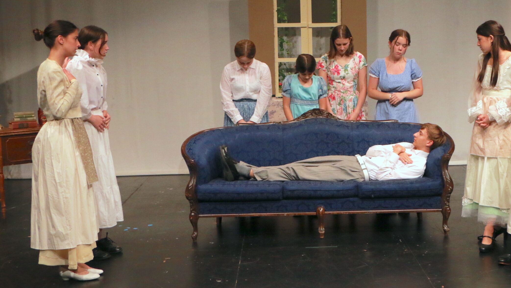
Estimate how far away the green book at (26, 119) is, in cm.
562.5
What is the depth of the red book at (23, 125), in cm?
555.5
